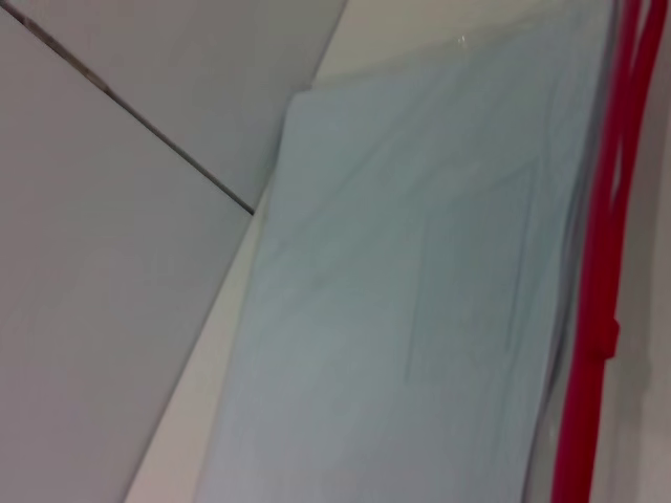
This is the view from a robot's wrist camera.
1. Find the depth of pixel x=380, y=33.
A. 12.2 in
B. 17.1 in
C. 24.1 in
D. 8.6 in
B. 17.1 in
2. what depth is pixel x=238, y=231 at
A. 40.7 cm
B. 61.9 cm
A. 40.7 cm
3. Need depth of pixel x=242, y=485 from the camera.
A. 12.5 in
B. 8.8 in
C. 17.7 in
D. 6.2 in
A. 12.5 in
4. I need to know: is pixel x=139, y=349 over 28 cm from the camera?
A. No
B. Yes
B. Yes
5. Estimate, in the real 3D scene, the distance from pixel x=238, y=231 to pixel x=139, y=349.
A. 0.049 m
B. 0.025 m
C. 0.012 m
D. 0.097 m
D. 0.097 m
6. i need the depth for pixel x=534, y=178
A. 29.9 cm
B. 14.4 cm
A. 29.9 cm
